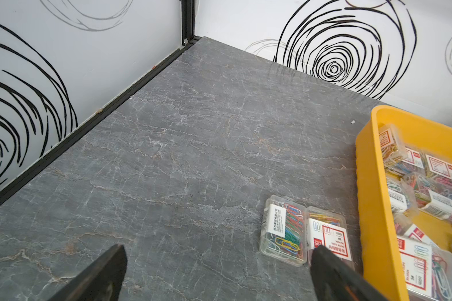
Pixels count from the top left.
Does the shallow yellow plastic tray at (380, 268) lie closer than 0.09 meters to the tips of the claw?
Answer:
no
